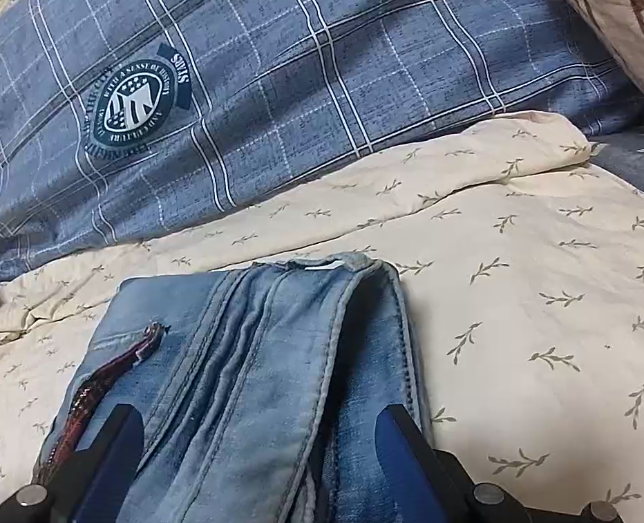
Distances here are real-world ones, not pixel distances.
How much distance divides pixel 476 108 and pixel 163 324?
0.377 meters

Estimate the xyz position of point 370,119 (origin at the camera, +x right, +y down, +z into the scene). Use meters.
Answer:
(0.053, -0.149, 0.427)

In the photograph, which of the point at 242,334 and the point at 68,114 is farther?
the point at 68,114

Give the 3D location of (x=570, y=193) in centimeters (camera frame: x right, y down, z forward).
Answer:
(20.2, -5.7, 29.8)

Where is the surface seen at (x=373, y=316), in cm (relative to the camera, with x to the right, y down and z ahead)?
(2.7, 2.8, 21.5)

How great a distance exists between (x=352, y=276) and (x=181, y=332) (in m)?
0.091

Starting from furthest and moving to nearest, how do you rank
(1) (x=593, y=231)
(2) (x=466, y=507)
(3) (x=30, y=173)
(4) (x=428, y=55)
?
(3) (x=30, y=173), (4) (x=428, y=55), (1) (x=593, y=231), (2) (x=466, y=507)

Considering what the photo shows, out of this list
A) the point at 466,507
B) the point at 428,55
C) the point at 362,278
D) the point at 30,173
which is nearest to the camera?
the point at 466,507

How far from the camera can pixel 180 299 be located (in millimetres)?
220

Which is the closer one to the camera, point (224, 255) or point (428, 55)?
point (224, 255)

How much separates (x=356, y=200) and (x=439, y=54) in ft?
0.671

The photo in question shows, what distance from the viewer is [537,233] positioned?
267mm

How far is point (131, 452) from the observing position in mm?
94

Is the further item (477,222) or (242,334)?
(477,222)

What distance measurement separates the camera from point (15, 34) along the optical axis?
0.429 meters

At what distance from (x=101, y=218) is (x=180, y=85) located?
18.7cm

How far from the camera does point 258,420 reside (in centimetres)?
17.5

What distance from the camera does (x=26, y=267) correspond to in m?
0.498

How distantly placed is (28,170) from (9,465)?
15.77 inches

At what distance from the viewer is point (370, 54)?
0.435 metres

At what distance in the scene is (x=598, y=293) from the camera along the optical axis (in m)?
0.214

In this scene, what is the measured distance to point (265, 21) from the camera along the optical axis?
435mm

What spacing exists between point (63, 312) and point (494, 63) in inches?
22.56
